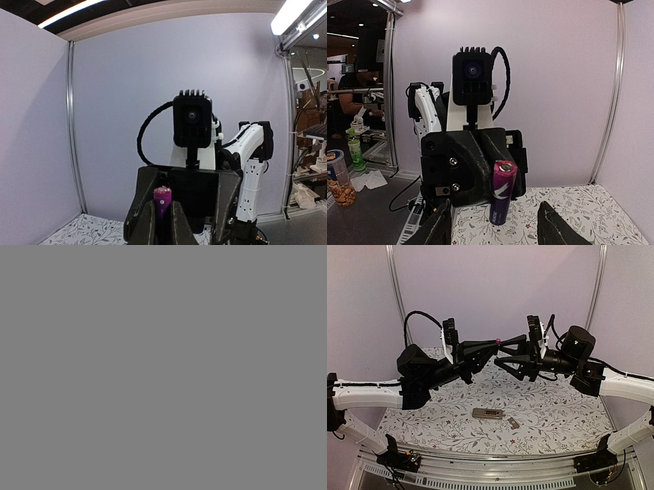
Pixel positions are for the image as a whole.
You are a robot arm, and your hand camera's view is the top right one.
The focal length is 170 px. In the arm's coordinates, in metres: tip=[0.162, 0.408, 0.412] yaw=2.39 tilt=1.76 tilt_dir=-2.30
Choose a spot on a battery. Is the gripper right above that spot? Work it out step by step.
Battery: pixel (502, 197)
Spot straight below the gripper: (493, 210)
Gap right in the image ≈ 0.002 m
Gap up in the image ≈ -0.013 m (measured in the arm's xy plane; from this camera angle, the point appears above the landing spot)
Image right, in the arm's axes = (cos(yaw), sin(yaw)) = (cos(2.39), sin(2.39)) = (-0.731, 0.683)
Image up, in the arm's axes = (-sin(yaw), cos(yaw)) = (-0.683, -0.731)
Move = gap right · image right + gap up · image up = 0.002 · (-0.731, 0.683) + (-0.013) · (-0.683, -0.731) = (0.007, 0.011) m
Target = tip + move = (0.162, 0.408) + (0.007, 0.011) = (0.169, 0.419) m
Length of the move = √(0.007² + 0.011²) = 0.013 m
Lined up (within 0.02 m)? 0.013 < 0.02, so yes
